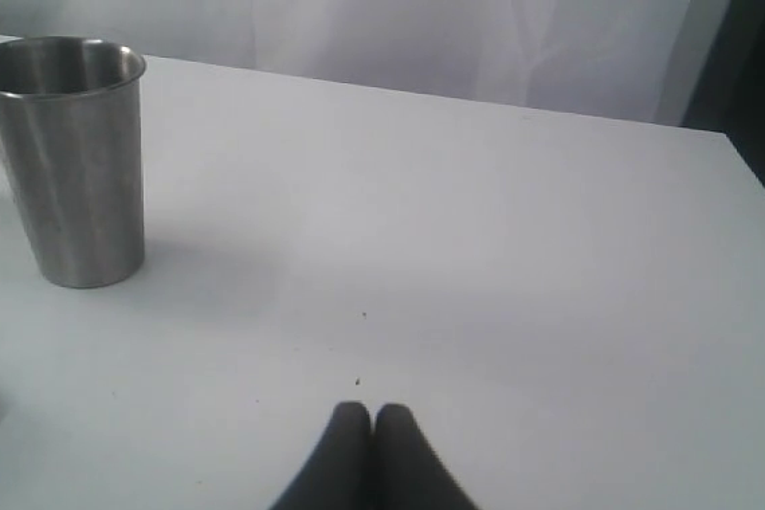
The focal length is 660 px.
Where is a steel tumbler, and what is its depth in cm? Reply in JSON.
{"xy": [65, 160], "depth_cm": 33.8}
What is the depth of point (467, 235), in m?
0.486
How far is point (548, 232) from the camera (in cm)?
49.8
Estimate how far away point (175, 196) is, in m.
0.494
